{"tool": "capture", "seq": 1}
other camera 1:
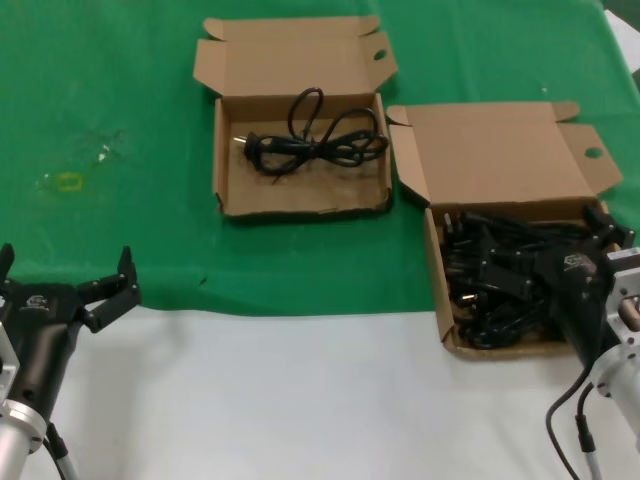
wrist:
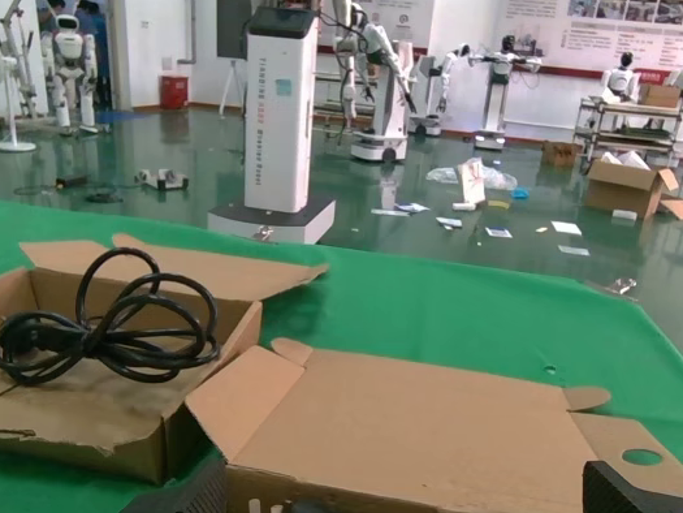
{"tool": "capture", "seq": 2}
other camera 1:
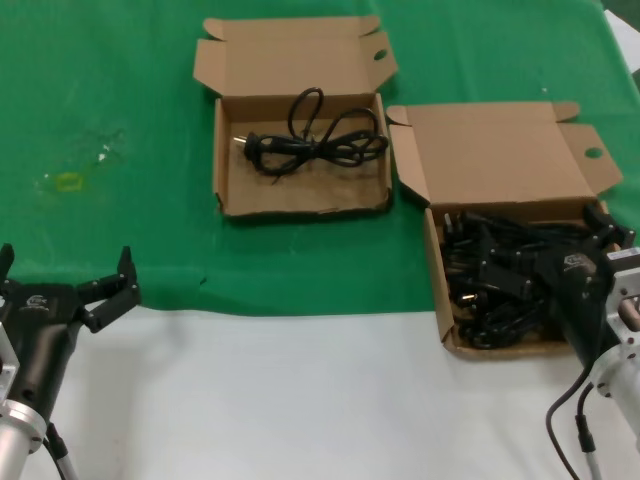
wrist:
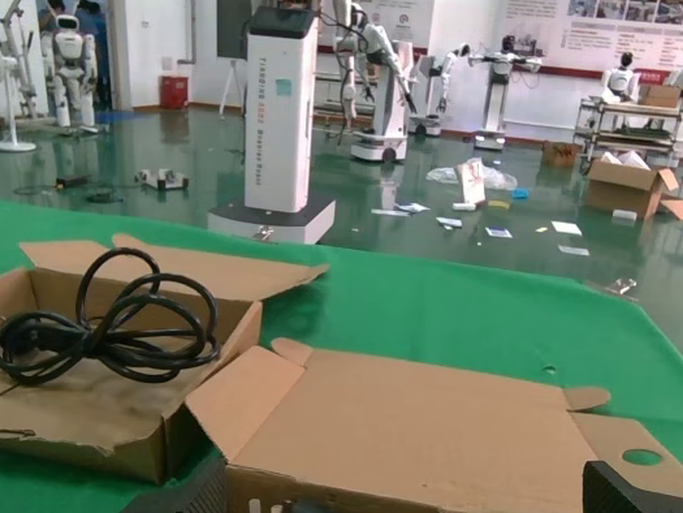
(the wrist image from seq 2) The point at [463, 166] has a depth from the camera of 4.39 metres.
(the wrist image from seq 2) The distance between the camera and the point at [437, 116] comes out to 6.94 metres.
